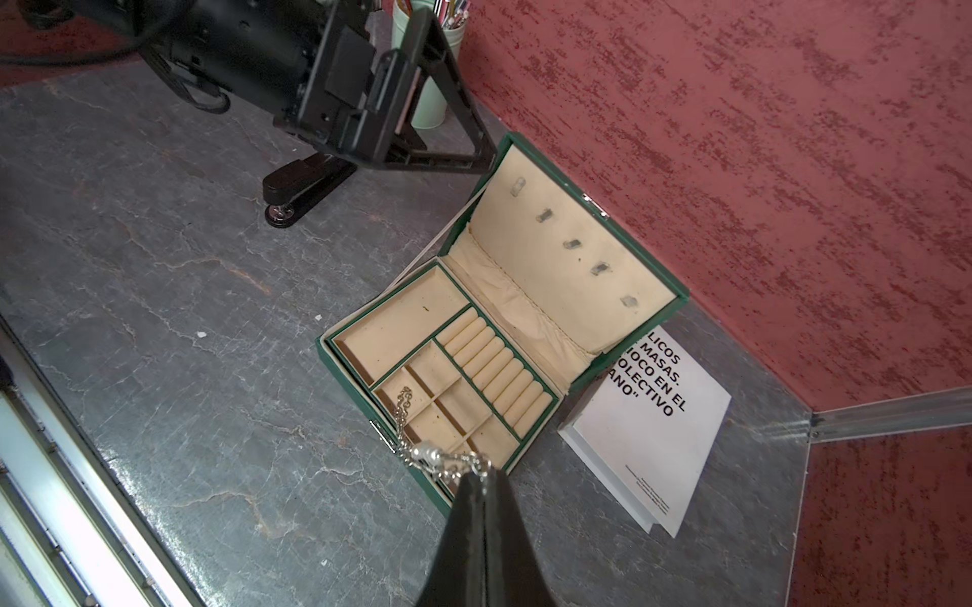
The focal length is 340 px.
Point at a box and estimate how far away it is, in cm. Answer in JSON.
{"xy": [501, 325], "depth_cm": 41.7}
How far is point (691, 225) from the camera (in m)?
0.591
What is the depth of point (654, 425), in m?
0.439
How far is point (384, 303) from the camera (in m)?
0.386
